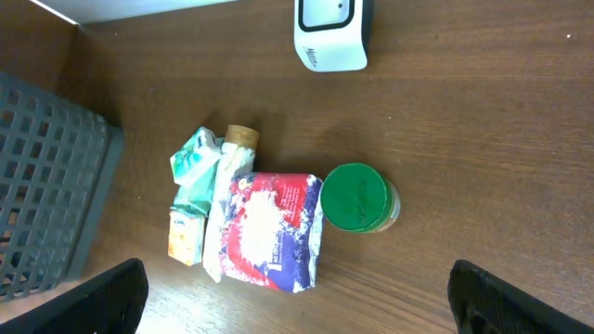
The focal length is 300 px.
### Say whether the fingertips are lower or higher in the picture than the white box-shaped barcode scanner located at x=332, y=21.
Lower

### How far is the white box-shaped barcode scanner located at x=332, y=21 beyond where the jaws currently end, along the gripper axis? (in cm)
32.7 centimeters

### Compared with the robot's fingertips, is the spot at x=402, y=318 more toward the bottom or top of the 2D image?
Bottom

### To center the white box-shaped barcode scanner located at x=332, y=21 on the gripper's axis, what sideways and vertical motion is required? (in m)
Right by 0.044 meters, up by 0.079 meters

